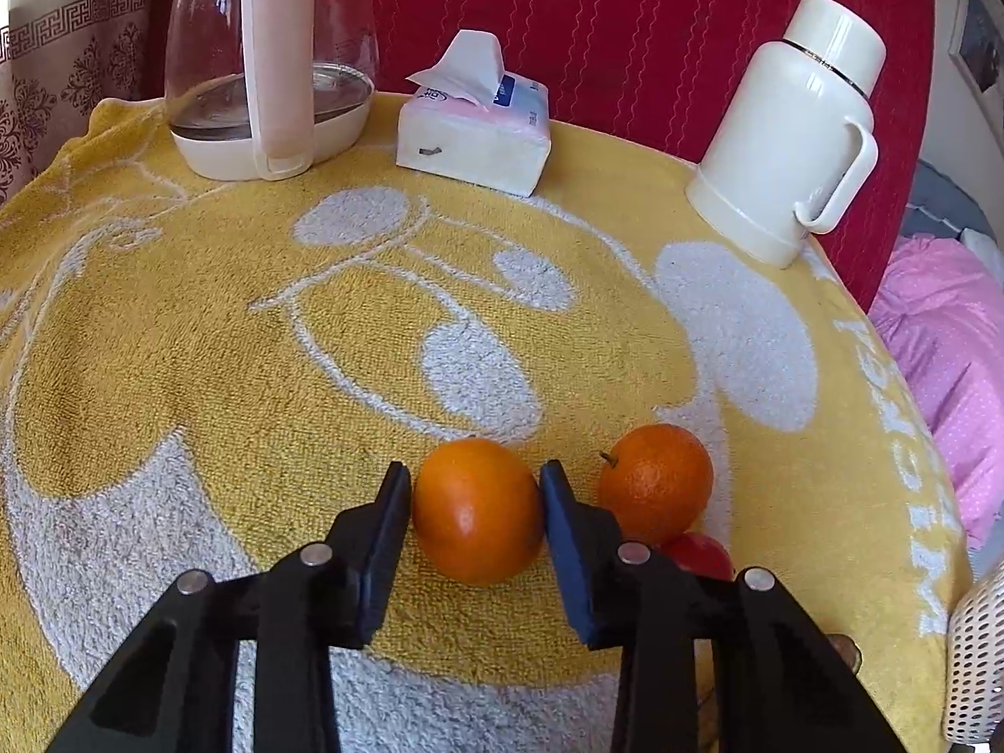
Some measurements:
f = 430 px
**Question:** A mislabeled point sits on the white thermos although it was supposed to mark the orange at x=476, y=517. Is the mistake an offset to the left or right?
A) left B) right
**Answer:** B

**Question:** Should someone behind the camera, looking the same way, grab the white thermos with their left or right hand to avoid reaching across their body?
A) left B) right
**Answer:** B

**Question:** In a re-render with exponential distance fog, which would show weaker contrast, the small red fruit at x=700, y=554 or the tissue pack?
A) the small red fruit B) the tissue pack
**Answer:** B

**Question:** Which would take more wrapping paper to cover completely, the tissue pack or the orange at x=476, y=517?
A) the tissue pack B) the orange
**Answer:** A

**Question:** If the orange at x=476, y=517 and the tissue pack were each laid flat in a case, which would need the longer case, the orange at x=476, y=517 or the tissue pack?
A) the orange B) the tissue pack
**Answer:** B

**Question:** Of the small red fruit at x=700, y=554 or the tissue pack, which would a right-moving sweep hit last?
A) the small red fruit B) the tissue pack
**Answer:** A

